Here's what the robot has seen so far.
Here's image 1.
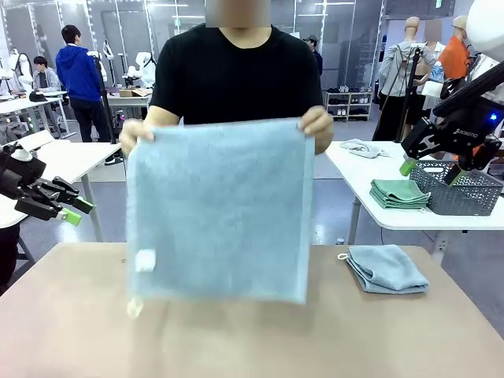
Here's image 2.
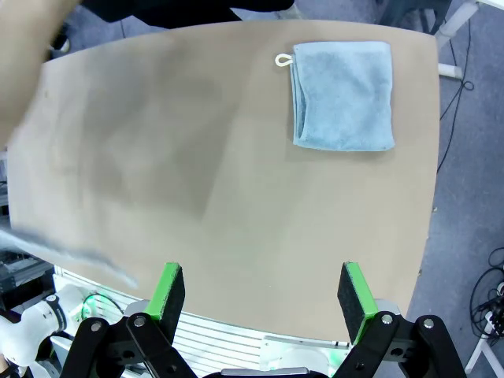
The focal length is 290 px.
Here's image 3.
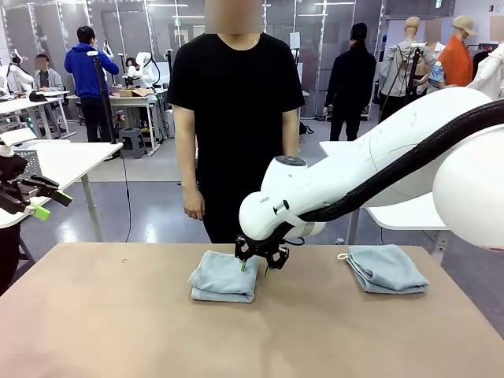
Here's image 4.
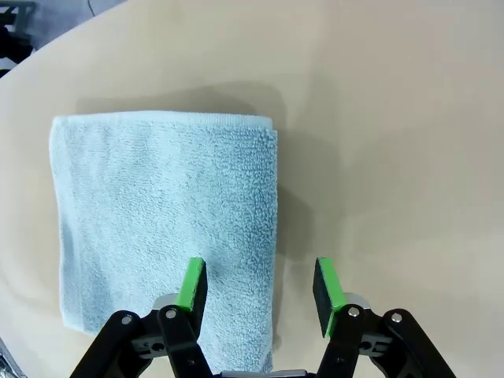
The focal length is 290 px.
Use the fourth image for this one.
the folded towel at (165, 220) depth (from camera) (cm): 17
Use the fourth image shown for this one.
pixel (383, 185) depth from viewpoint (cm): 15
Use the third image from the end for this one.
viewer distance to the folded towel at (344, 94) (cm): 42
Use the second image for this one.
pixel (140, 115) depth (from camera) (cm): 54
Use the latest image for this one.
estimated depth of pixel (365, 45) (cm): 13
